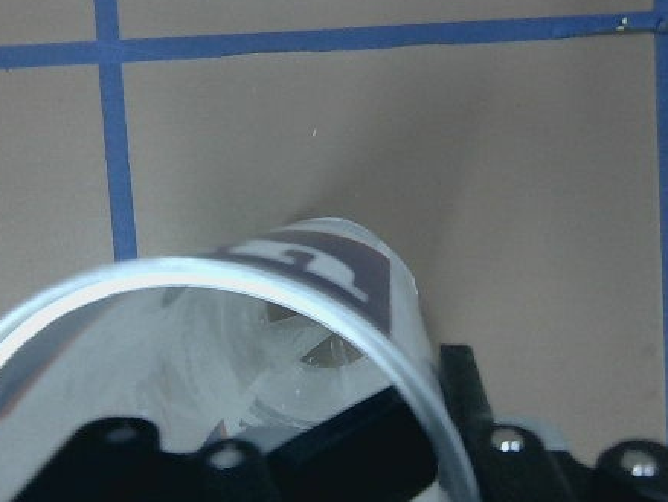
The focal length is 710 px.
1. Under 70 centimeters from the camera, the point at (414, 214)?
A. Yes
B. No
A. Yes
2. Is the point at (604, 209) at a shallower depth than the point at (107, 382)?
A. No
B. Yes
A. No
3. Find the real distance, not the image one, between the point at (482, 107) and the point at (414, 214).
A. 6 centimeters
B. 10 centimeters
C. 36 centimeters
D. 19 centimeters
A. 6 centimeters
